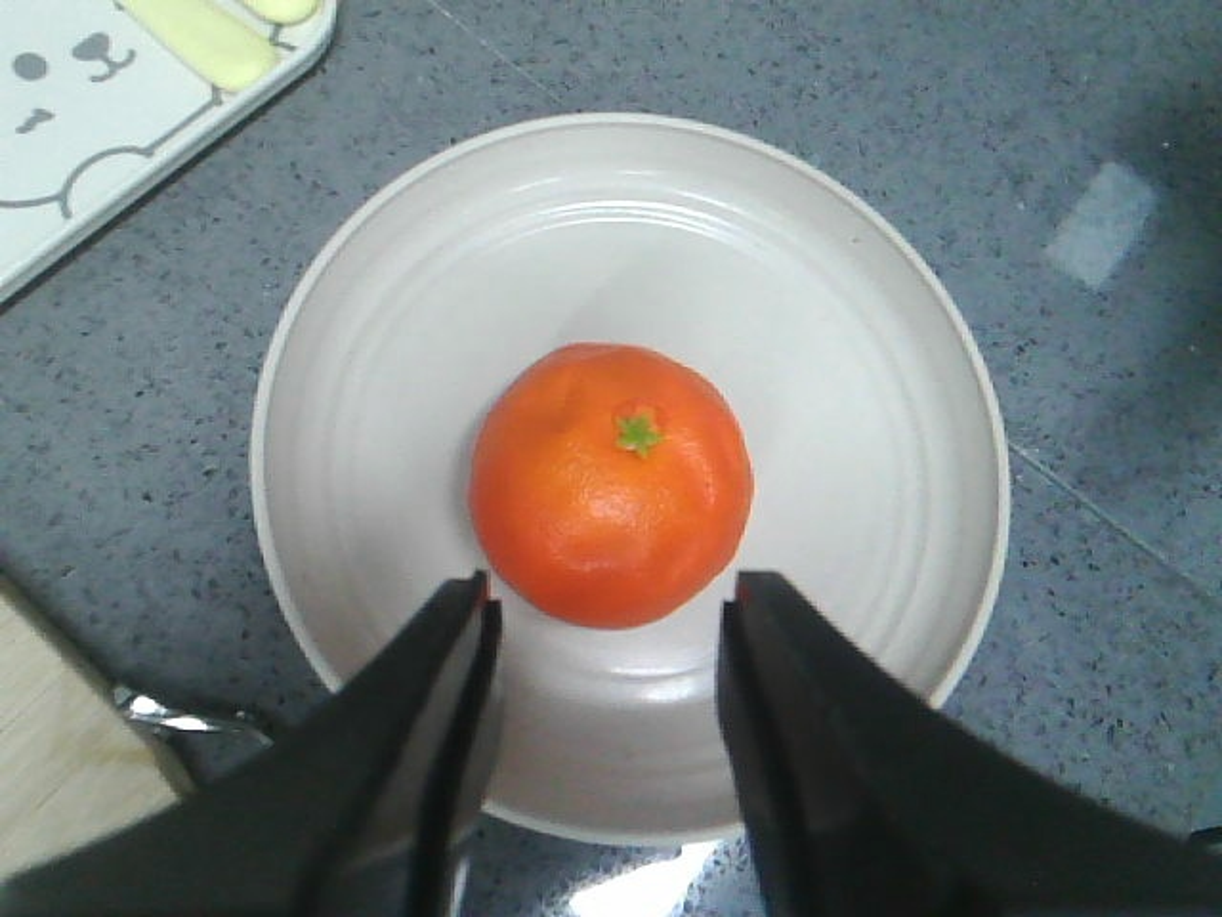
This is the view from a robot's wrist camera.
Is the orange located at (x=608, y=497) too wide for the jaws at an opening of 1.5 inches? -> Yes
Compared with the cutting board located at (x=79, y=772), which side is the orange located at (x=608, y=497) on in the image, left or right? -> right
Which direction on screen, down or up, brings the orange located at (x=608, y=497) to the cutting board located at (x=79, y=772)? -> down
